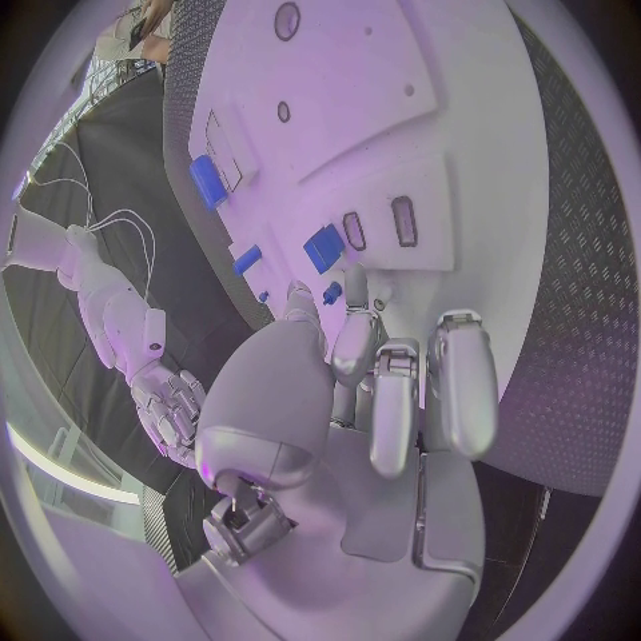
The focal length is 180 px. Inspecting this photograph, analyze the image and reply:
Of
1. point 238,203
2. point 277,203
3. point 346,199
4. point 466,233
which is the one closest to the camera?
point 466,233

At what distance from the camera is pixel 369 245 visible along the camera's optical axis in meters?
0.117

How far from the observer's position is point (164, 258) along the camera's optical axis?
2.436 feet

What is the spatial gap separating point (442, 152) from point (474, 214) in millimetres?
29

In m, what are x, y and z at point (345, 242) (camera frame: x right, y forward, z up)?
(0.017, 0.130, 0.048)

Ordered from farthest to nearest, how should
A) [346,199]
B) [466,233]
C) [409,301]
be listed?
[409,301] > [346,199] > [466,233]

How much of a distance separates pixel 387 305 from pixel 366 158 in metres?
0.094

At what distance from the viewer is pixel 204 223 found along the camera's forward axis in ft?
1.207

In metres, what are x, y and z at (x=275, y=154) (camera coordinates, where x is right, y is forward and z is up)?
(-0.040, 0.125, 0.113)

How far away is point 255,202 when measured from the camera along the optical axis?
0.184 metres

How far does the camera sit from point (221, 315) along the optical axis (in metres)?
1.041

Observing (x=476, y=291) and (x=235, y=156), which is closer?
(x=476, y=291)

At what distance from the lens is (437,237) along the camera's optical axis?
81mm

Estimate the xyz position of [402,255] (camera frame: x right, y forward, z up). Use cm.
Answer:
(4.9, 10.3, 3.3)

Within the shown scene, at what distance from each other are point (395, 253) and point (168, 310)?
1153 millimetres

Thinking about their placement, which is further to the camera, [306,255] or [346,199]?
[306,255]

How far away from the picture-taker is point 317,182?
0.120m

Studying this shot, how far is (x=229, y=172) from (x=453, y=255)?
20.8cm

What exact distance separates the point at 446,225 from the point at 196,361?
1256 mm

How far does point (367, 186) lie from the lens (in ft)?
0.302

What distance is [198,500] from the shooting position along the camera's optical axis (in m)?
0.673

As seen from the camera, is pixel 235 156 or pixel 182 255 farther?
pixel 182 255
